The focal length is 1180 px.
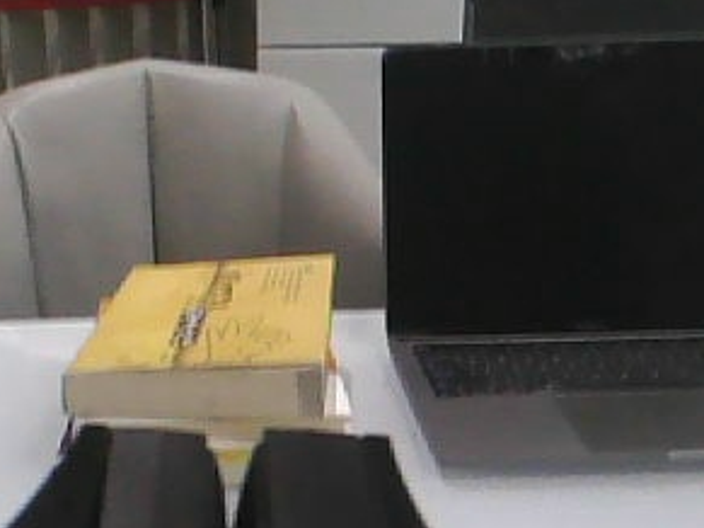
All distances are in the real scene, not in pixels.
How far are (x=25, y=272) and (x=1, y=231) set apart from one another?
0.158ft

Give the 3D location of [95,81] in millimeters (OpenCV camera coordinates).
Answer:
(-266, -190, 1209)

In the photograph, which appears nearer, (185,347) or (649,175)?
(185,347)

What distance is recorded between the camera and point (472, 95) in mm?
852

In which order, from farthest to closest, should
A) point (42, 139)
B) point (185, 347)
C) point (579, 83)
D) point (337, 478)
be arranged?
point (42, 139) → point (579, 83) → point (185, 347) → point (337, 478)

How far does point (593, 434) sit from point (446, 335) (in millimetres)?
185

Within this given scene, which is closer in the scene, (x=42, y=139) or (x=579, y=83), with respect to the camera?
(x=579, y=83)

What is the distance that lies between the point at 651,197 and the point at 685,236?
3.8 cm

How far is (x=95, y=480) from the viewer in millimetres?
104

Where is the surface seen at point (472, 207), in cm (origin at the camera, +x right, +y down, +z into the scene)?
(8.6, -4.1, 86.1)

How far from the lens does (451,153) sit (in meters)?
0.85

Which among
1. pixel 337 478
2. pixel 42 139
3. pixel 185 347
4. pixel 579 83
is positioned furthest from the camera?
pixel 42 139

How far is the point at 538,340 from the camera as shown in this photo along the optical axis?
0.86 meters

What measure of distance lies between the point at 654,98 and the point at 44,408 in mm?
476

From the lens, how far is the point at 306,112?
123.2 centimetres

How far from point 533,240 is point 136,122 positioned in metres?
0.51

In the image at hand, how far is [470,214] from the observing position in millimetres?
862

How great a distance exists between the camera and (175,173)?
1.22 metres

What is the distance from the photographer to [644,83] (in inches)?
34.09

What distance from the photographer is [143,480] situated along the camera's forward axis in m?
0.10

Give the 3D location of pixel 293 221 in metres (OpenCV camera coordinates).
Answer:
(-0.060, -0.044, 1.216)

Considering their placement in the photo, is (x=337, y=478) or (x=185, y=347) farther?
(x=185, y=347)

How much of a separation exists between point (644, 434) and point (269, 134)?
620 millimetres
